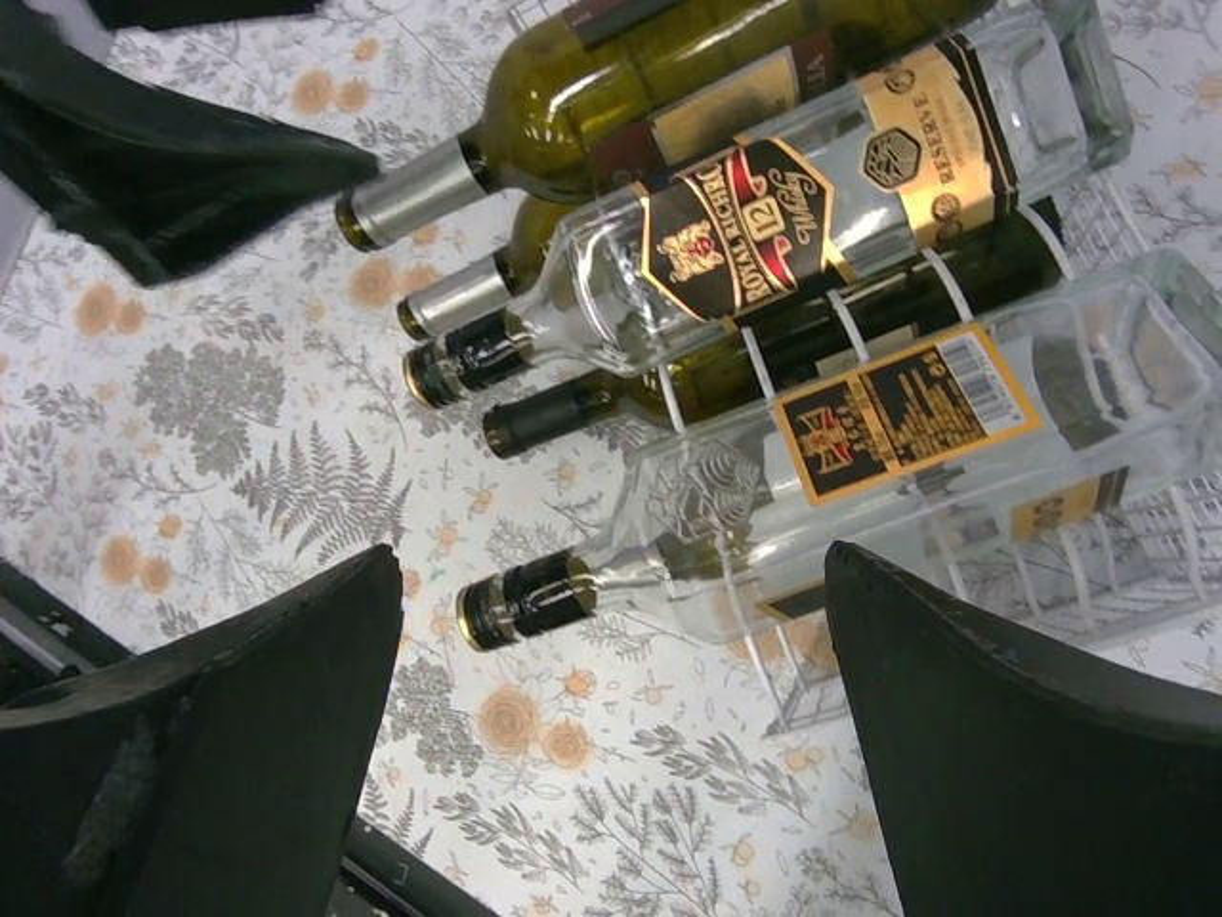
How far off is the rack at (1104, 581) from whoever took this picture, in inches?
15.4 inches
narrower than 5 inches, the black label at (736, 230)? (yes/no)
Yes
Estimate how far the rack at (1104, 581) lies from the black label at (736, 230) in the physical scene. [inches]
11.3 inches
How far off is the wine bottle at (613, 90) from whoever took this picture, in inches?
11.4 inches
